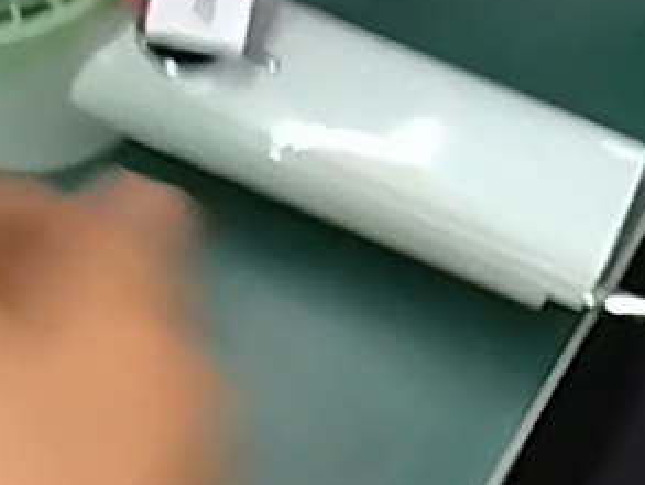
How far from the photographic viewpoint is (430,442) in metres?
0.28

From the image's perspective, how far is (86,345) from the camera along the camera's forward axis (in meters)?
0.17

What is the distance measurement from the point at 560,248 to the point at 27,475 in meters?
0.13

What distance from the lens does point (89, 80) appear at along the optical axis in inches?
10.72

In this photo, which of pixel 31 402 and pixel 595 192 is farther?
pixel 595 192

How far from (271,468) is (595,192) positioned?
0.10 meters

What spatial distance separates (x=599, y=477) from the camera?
44.5cm

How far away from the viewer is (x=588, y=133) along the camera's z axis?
0.27m

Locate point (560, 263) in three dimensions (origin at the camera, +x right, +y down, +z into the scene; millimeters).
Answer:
(48, 4, 257)

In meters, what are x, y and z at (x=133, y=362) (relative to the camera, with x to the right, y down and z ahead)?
(-0.026, 0.017, 0.173)

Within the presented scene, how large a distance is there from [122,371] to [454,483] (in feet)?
0.43

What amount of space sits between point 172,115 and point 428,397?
85 mm

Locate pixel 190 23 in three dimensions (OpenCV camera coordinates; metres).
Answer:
(-0.027, -0.044, 0.254)

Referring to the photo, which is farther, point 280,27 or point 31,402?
point 280,27

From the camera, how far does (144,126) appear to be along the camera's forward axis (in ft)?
0.90

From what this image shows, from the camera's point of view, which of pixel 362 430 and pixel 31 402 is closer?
pixel 31 402

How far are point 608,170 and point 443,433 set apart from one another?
69 millimetres

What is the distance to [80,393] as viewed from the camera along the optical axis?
0.17 m

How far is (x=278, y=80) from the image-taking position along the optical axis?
0.876ft

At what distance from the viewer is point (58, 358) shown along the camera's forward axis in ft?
0.56

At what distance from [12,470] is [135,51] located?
0.13 m
